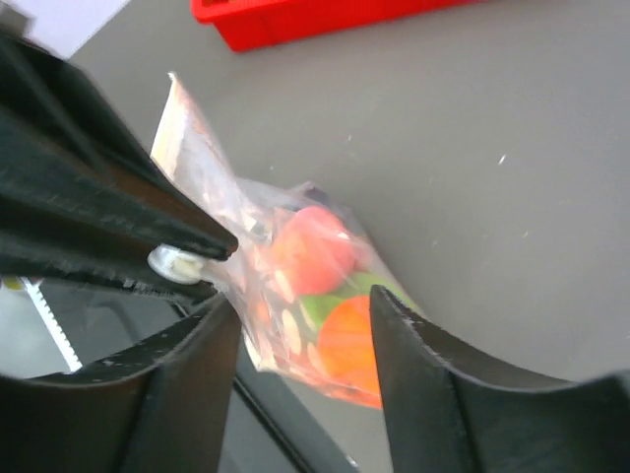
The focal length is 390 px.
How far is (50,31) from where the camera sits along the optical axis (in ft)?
1.967

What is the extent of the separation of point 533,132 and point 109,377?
415 millimetres

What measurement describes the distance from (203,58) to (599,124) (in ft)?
1.527

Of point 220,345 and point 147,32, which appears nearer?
point 220,345

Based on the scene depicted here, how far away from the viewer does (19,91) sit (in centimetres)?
9.6

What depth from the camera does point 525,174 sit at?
0.363 meters

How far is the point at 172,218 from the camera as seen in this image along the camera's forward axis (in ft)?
0.315

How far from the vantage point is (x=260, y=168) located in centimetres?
43.9

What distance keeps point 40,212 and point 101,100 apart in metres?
0.042

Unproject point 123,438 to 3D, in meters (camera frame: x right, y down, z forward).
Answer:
(-0.031, 0.032, 0.062)

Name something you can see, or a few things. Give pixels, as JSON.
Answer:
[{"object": "green fruit", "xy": [320, 307]}]

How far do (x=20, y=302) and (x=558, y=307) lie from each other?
1.921ft

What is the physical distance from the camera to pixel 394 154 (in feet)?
1.324

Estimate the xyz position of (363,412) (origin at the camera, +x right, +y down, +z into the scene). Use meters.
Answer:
(0.043, 0.152, 0.339)

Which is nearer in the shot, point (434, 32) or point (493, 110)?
point (493, 110)

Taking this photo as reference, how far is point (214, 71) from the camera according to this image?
1.644 ft

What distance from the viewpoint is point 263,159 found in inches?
17.39

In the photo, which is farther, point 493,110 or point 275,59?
point 275,59
